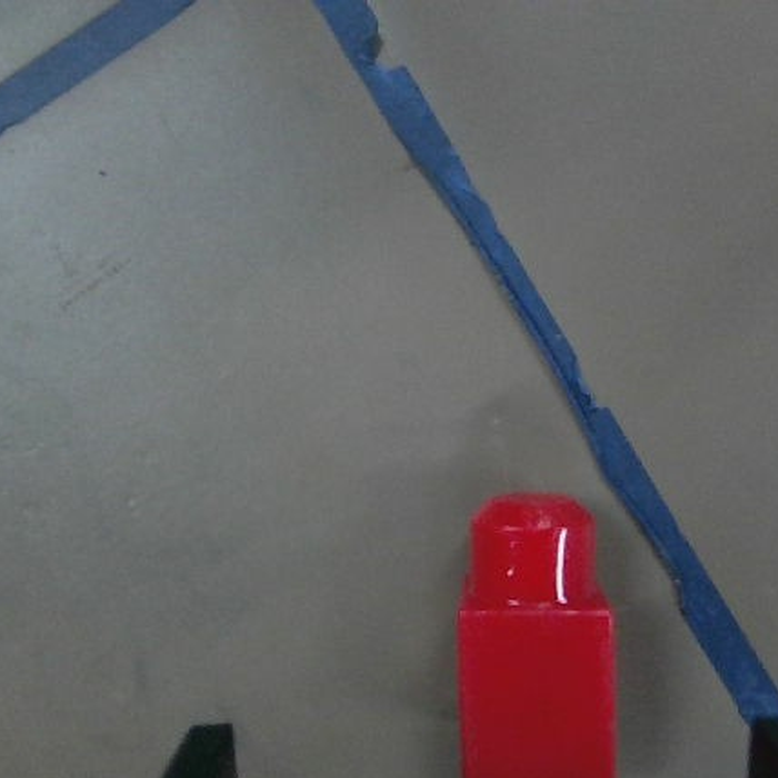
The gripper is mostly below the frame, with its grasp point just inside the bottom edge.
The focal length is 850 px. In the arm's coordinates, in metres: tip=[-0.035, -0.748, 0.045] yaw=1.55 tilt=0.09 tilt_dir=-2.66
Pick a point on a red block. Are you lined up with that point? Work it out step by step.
Red block: at (537, 662)
Where the gripper would land: (486, 721)
Offset right in the image ≈ 0.011 m
Offset up in the image ≈ 0.012 m
Image right, in the arm's axes = (cos(yaw), sin(yaw)) = (cos(1.55), sin(1.55)) = (0.021, 1.000)
Image up, in the arm's axes = (-sin(yaw), cos(yaw)) = (-1.000, 0.021)
Move = offset right * image right + offset up * image up = 0.011 * (0.021, 1.000) + 0.012 * (-1.000, 0.021) = (-0.012, 0.011) m
New position = tip + move = (-0.035, -0.748) + (-0.012, 0.011) = (-0.047, -0.737) m
Distance to move = sqrt((-0.012)^2 + 0.011^2) = 0.016 m
Lined up (within 0.02 m)? 0.016 < 0.02, so yes
